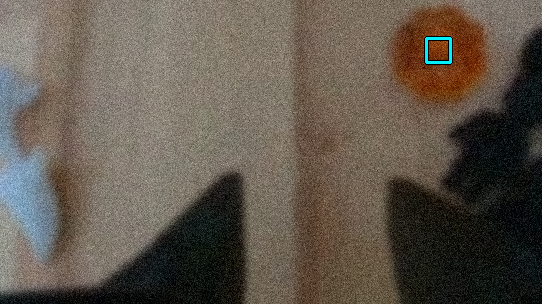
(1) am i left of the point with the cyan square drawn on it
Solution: Yes.
